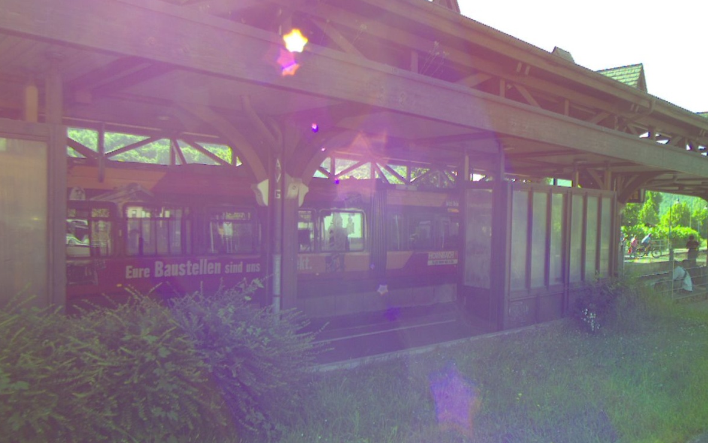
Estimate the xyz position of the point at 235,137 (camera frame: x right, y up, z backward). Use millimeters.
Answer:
(-1430, 976, -7218)

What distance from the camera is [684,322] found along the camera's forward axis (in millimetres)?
9203

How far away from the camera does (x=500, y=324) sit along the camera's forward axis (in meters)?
8.91

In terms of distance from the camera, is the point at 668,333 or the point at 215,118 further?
the point at 668,333

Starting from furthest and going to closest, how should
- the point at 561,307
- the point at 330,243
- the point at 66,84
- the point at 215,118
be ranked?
the point at 330,243 > the point at 561,307 > the point at 215,118 > the point at 66,84

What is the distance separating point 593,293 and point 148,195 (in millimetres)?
10319

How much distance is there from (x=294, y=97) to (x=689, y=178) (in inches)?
565

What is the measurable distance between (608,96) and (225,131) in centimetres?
1098

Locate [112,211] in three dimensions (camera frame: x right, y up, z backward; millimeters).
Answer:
(-5577, 211, -13759)

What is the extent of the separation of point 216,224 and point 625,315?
12276mm

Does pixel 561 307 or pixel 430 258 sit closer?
pixel 561 307

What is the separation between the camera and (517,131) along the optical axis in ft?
26.4

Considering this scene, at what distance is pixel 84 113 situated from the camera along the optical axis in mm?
7335

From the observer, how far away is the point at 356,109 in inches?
267

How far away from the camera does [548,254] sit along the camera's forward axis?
9.67 m

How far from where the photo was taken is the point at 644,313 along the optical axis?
953 centimetres

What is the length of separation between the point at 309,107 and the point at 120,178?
8.61m

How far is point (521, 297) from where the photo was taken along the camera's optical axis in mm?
9060

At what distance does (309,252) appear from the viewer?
17.7m

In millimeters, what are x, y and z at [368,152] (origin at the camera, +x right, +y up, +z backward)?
(258, 1175, -10579)

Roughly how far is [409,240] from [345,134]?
12.5m

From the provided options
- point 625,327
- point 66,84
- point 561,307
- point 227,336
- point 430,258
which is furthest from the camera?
point 430,258
